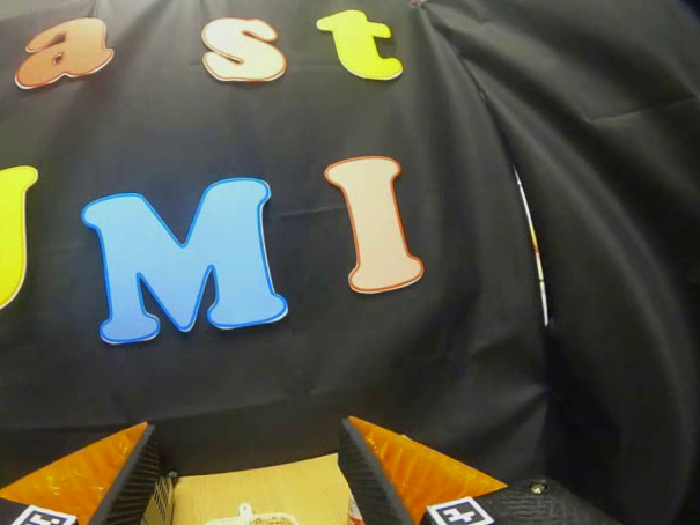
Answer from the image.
How much distance separates the camera from the spot at (373, 65)? Roughly is fine.

about 75 centimetres

How much distance separates the camera from the spot at (449, 374)? Roughly is fine.

about 78 centimetres

How much distance separates the camera from the spot at (485, 236)? Roughly is fine.

about 79 centimetres

How much distance separates the camera from the spot at (389, 39)? Roughly is fine.

about 78 centimetres

How much distance separates the camera from the spot at (444, 80)? Roughly is fine.

about 80 centimetres

How much distance separates the camera from the spot at (418, 423)? Roughly is fine.

about 76 centimetres

